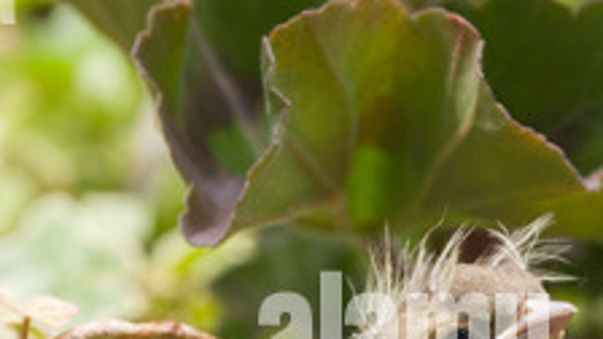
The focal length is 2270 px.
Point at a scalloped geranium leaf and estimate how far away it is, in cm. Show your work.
Location: (394, 127)
Edges: (267, 90), (580, 178)
Size in pixels = √((580 − 267)² + (178 − 90)²) = 325 px
Physical size ≈ 4.4 cm
Depth = focal length × physical size ÷ size in pixels = 2270 × 4.4 ÷ 325 = 30.7 cm
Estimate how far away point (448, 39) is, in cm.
29.6
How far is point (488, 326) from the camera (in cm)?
29.3
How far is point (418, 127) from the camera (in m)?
0.31
